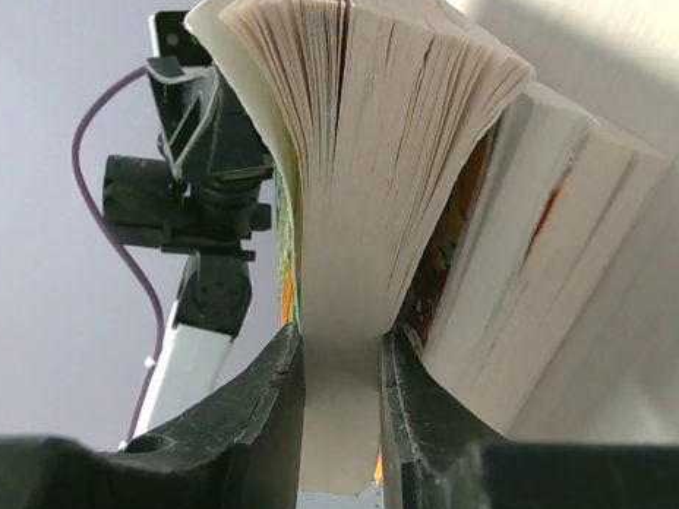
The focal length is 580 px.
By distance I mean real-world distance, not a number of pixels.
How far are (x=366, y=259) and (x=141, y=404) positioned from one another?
19.60 inches

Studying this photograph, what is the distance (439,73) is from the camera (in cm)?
10.5

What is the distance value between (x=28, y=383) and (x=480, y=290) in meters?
0.83

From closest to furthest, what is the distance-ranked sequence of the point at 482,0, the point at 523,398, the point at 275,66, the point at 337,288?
1. the point at 275,66
2. the point at 337,288
3. the point at 523,398
4. the point at 482,0

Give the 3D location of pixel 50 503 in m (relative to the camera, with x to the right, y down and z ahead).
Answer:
(-0.018, 0.015, 0.035)

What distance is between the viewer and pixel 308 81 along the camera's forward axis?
4.15 inches

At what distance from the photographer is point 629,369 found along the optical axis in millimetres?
140

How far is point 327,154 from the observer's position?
0.11m

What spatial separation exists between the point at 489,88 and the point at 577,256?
0.06m

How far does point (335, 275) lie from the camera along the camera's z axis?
0.410ft

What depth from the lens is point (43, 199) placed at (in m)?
0.72

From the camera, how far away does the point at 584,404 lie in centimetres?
15.3

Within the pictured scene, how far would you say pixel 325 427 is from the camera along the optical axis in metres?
0.15

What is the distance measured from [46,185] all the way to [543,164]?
711 mm

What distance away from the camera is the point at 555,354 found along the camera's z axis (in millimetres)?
170

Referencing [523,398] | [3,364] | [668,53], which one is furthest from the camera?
[3,364]

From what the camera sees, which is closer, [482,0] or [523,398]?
[523,398]

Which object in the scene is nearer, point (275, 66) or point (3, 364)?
point (275, 66)

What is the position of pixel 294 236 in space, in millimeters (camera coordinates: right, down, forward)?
(-9, -4, 123)

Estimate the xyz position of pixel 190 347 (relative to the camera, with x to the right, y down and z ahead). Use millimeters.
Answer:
(-128, 81, 502)

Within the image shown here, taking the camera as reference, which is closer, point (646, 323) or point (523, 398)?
point (646, 323)

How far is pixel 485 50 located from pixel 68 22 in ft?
2.22
